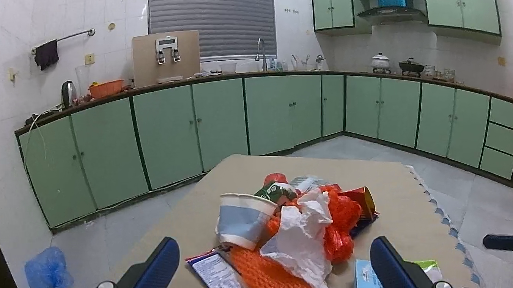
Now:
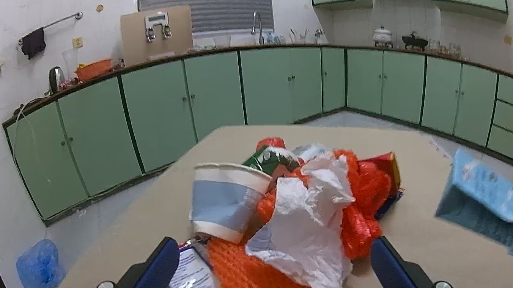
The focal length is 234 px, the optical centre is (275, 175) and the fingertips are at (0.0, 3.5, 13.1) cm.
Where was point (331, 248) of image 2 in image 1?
[317, 253]
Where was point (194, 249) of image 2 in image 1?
[219, 254]
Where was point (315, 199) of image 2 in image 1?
[306, 220]
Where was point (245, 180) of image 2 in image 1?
[258, 206]
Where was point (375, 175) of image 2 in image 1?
[348, 204]
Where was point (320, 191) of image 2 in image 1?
[309, 215]
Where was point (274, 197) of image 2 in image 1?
[279, 218]
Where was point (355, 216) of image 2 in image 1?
[333, 232]
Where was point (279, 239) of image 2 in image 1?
[282, 245]
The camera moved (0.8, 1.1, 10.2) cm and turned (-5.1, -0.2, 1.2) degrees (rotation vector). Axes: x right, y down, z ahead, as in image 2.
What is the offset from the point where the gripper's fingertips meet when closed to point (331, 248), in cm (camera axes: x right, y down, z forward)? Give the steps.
Same point in image 1: (317, 253)
Lens distortion: too large to triangulate
Depth ~ 17.5 cm
Right of the camera ~ 4.4 cm
Down from the camera ~ 5.7 cm
Offset = (right, down, depth) - fingertips = (4.4, 5.7, 17.5) - (0.0, 3.5, 13.1) = (4.4, 2.2, 4.4) cm
Between the fingers? no
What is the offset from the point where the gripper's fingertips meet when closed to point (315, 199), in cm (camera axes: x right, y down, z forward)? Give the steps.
Same point in image 1: (306, 220)
Lens distortion: small
Corrected for the turn = (306, 220) rotated by (5.1, 0.2, -1.2) degrees = (307, 198)
Parallax in x = 307 - 315 = -8 px, too small to triangulate
Depth ~ 16.9 cm
Right of the camera = (x - centre x) * depth / focal length = (315 - 275) * 16.9 / 234 = 2.9 cm
Down from the camera = (y - centre y) * depth / focal length = (199 - 175) * 16.9 / 234 = 1.7 cm
Offset = (right, down, depth) - fingertips = (2.9, 1.7, 16.9) - (0.0, 3.5, 13.1) = (2.9, -1.8, 3.8) cm
Between the fingers? no
